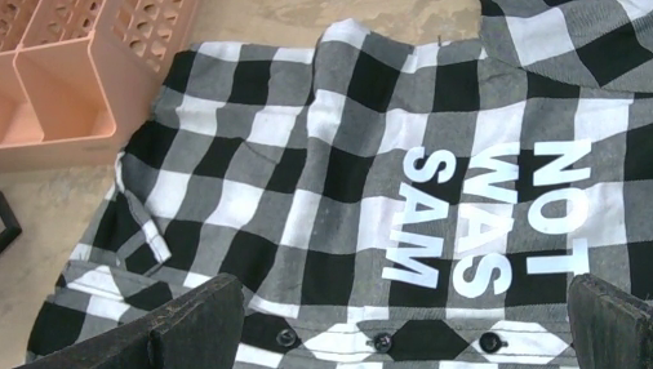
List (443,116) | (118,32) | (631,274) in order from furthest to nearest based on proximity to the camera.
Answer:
1. (118,32)
2. (443,116)
3. (631,274)

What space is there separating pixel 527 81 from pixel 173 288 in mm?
299

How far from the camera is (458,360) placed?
0.314m

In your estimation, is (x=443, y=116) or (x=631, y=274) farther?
(x=443, y=116)

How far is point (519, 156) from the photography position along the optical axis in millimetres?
360

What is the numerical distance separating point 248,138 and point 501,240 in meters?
0.230

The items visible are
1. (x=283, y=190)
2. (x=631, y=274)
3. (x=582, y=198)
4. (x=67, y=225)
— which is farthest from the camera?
(x=67, y=225)

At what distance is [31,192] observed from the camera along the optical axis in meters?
0.570

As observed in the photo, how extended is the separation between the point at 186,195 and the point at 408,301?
22.2 centimetres

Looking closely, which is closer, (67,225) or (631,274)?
(631,274)

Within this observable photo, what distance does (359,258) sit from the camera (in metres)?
0.376

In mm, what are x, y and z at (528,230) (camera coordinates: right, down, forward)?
(124, 28, 331)

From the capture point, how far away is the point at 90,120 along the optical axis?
1.822 feet

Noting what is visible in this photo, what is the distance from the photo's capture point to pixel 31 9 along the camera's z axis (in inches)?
27.46

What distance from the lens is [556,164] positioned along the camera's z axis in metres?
0.348

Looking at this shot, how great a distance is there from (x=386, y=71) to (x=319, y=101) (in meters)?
0.058

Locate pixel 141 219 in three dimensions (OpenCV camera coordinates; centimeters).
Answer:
(-14.6, 3.0, 47.4)

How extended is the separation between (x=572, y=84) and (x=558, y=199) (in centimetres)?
8.8

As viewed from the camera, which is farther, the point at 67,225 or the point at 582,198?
the point at 67,225

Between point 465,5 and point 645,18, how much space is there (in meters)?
0.140

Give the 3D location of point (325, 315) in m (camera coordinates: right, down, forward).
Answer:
(0.000, 0.087, 0.371)

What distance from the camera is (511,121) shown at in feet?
1.221

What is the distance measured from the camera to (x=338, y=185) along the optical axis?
0.408m
